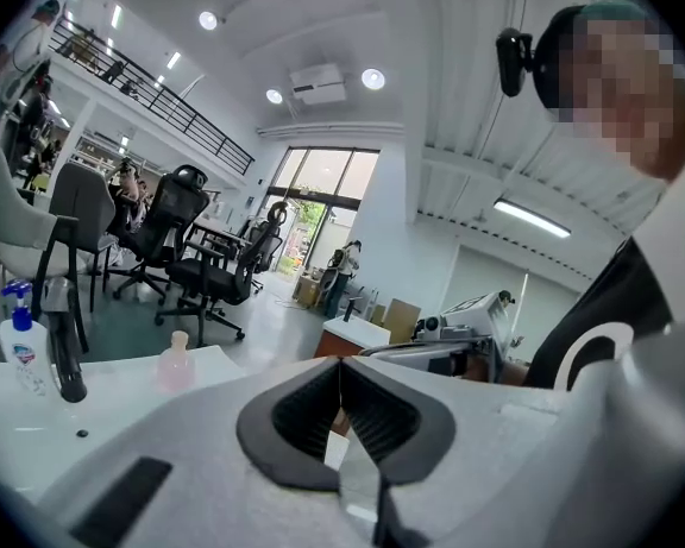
Pixel <300, 145> has a depth from the camera of 5.3 meters.
Of pixel <237, 214> and pixel <401, 175>, the more distant from the viewpoint is pixel <237, 214>.
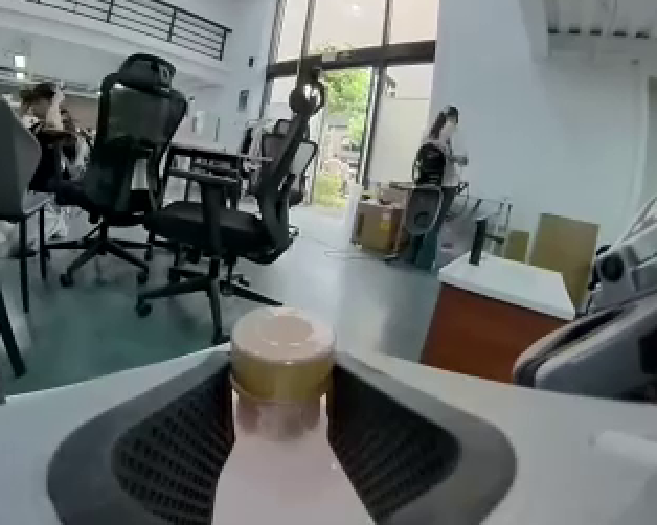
Pixel <547, 47> has a depth from the camera of 2.5 meters.
Of pixel <61, 237> and pixel <199, 111>, the more distant from the viewpoint is pixel <199, 111>.
